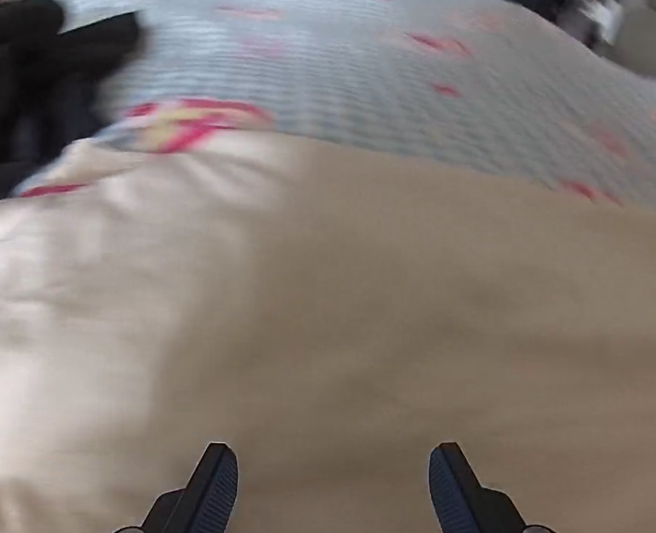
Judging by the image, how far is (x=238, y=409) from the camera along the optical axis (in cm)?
12.5

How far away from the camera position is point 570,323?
0.543 ft

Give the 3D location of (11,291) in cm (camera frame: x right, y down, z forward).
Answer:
(-11.4, 0.4, 12.9)

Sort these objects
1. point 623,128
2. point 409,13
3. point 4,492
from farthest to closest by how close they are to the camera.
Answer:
1. point 409,13
2. point 623,128
3. point 4,492

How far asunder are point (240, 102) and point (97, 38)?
0.954ft

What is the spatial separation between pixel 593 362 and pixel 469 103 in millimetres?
360

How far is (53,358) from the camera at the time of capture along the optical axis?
4.58 inches

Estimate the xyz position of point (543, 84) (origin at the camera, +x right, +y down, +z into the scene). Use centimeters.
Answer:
(33.9, -30.6, 60.6)

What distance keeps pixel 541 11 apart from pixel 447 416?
2.290 meters

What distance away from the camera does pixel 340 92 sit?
404 mm

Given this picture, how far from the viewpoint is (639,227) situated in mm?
231

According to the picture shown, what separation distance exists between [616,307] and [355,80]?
0.360 meters

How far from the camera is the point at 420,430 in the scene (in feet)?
0.429

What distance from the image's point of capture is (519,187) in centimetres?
24.4

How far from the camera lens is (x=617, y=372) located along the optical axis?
15.1 centimetres

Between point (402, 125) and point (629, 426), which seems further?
point (402, 125)

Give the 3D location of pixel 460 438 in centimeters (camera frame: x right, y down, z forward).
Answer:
(4.4, 5.5, 13.0)

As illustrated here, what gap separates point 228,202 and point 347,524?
13.5 centimetres

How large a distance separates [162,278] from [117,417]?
53 millimetres

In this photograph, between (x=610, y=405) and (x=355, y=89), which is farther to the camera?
(x=355, y=89)

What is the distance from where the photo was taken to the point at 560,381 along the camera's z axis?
5.79 inches

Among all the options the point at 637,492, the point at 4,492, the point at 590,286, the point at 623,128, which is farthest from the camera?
the point at 623,128
